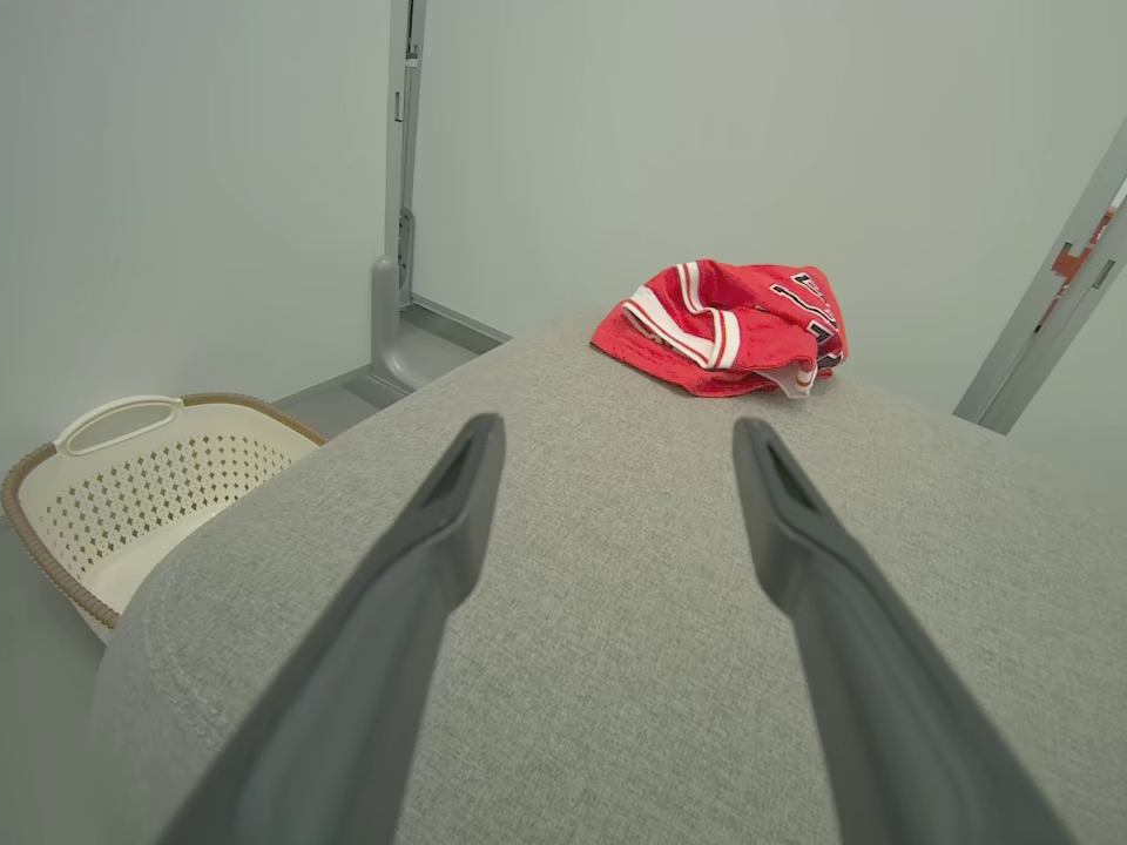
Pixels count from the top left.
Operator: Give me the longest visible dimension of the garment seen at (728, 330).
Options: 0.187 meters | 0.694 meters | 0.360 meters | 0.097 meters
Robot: 0.187 meters
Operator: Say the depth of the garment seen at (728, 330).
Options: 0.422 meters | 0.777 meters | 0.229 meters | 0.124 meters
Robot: 0.422 meters
